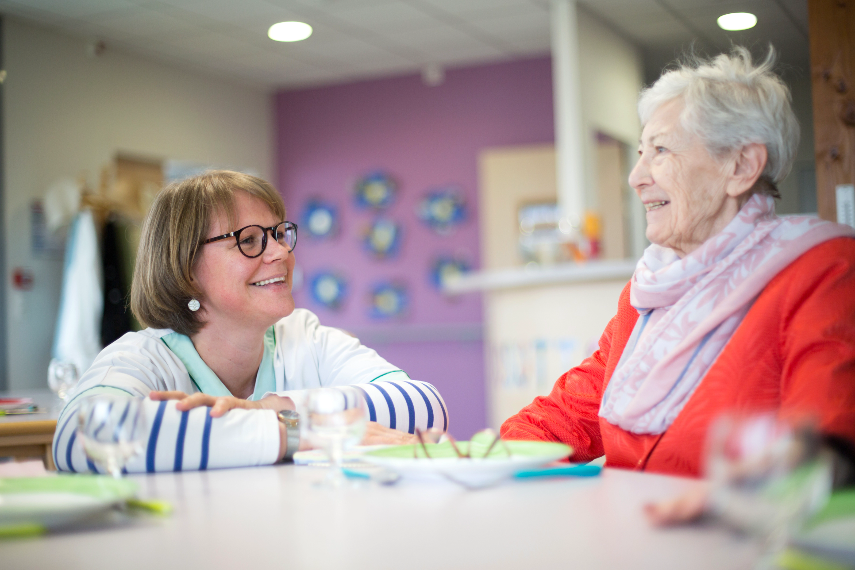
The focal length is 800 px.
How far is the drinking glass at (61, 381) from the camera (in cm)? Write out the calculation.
Edge pixels: (62, 360), (62, 399)
True size ≈ 11.5 cm
Apparent size = 399 - 360 = 39 px
Distance from the camera = focal length · true size / apparent size = 800 · 11.5 / 39 = 235.9 cm
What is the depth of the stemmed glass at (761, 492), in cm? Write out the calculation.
Edge pixels: (773, 413), (773, 556)
True size ≈ 11.2 cm
Apparent size = 556 - 413 = 143 px
Distance from the camera = focal length · true size / apparent size = 800 · 11.2 / 143 = 62.7 cm
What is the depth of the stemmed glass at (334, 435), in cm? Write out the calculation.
Edge pixels: (336, 388), (336, 484)
True size ≈ 12.7 cm
Apparent size = 484 - 388 = 96 px
Distance from the camera = focal length · true size / apparent size = 800 · 12.7 / 96 = 105.8 cm
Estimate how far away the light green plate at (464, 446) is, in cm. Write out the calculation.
Edge pixels: (371, 450), (572, 451)
True size ≈ 27.9 cm
Apparent size = √((572 - 371)² + (451 - 450)²) = 201 px
Distance from the camera = focal length · true size / apparent size = 800 · 27.9 / 201 = 111.0 cm
